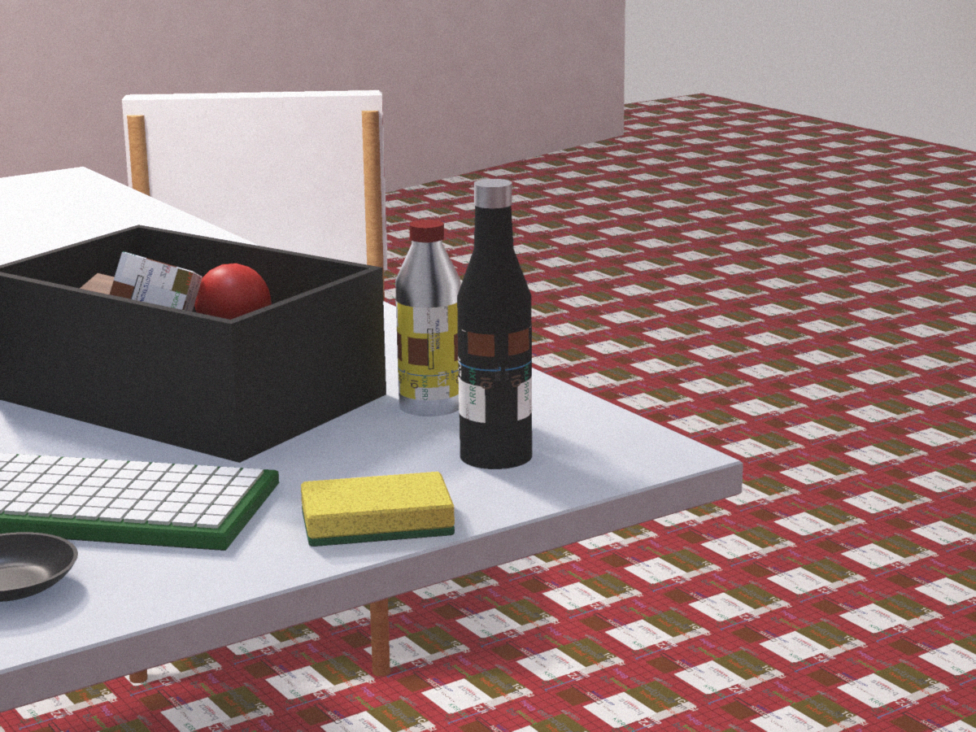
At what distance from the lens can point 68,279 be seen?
1.705m

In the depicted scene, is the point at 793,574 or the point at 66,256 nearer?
the point at 66,256

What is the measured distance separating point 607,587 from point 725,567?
0.226 m

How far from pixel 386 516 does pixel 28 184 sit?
1.336m

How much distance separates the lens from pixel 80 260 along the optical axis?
1.714 metres

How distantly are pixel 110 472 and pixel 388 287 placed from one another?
11.532ft

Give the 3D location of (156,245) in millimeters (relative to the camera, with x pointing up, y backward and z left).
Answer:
(117, -1763, 321)

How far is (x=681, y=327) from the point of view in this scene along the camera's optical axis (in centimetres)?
456.5

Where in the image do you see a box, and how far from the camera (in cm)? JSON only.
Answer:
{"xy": [155, 282], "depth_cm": 158.3}

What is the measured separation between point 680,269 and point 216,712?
103.69 inches

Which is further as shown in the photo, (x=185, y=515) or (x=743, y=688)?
(x=743, y=688)

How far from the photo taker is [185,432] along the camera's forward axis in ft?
5.015

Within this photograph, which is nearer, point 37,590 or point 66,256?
point 37,590

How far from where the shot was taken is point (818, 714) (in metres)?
2.722

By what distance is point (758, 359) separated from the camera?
4313 millimetres

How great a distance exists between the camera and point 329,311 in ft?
5.143

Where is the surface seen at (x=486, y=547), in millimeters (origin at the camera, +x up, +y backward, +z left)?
(-136, -1362, 1)

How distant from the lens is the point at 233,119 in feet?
9.710
